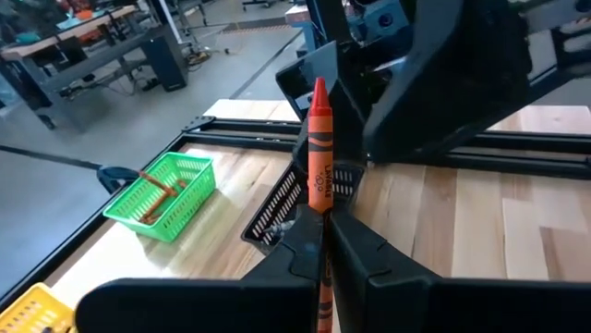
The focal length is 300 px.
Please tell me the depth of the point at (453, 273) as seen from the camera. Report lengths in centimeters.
32.8 cm
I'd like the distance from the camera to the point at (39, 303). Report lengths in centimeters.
36.9 cm
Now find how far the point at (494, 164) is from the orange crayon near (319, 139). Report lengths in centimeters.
42.0 cm
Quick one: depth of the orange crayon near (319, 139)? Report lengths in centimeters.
9.7 cm
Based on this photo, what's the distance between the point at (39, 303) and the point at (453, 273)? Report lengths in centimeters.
49.9 cm
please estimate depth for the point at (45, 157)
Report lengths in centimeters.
272.9 cm
